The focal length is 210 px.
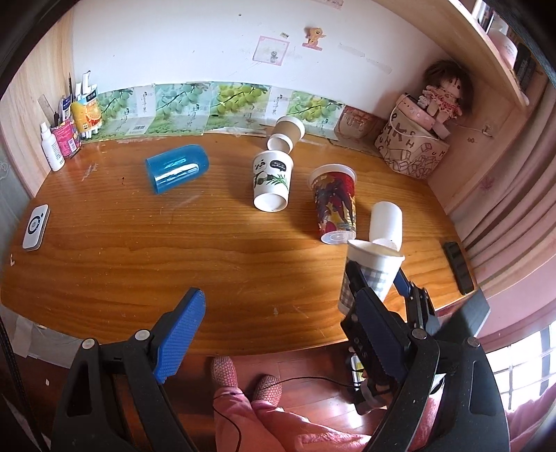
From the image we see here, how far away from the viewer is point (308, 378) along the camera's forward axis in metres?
0.84

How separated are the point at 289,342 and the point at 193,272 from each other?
0.16 metres

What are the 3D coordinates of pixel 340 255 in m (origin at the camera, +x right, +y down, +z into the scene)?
(0.102, 0.038, 0.343)

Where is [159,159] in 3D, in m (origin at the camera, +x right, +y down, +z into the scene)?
(-0.192, -0.117, 0.290)

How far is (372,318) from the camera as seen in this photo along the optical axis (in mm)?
89

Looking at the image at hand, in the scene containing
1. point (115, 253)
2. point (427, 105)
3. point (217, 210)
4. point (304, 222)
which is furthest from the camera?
point (427, 105)

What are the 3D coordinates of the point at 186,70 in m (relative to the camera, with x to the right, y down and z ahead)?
(-0.227, -0.395, 0.373)

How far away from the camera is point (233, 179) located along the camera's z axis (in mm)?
381

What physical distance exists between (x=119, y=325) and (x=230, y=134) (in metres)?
0.45

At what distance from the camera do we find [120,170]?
33.1 centimetres

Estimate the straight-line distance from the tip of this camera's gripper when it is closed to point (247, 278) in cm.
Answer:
16.2

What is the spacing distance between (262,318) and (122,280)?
0.659 ft

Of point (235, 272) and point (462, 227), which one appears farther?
point (462, 227)

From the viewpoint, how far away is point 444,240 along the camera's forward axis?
457 millimetres

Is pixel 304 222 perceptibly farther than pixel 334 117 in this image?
No

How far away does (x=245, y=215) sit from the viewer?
1.125 feet

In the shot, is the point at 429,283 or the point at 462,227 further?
the point at 462,227

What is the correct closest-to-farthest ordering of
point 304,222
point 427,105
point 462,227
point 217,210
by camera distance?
point 217,210, point 304,222, point 427,105, point 462,227

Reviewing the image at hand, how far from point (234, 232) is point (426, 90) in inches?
26.02

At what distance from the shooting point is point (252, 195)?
0.37 m

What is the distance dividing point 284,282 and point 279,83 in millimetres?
476

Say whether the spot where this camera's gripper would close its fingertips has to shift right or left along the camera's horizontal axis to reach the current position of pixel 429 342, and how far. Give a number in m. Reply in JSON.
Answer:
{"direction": "right", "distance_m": 0.061}

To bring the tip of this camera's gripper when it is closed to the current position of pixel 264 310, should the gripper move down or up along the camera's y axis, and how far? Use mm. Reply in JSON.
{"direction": "down", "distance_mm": 66}

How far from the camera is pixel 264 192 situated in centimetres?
31.4

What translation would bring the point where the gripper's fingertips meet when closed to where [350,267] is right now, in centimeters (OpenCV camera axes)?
(7.9, 0.3, 9.2)

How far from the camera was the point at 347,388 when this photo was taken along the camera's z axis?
835mm

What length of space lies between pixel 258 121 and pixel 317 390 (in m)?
1.13
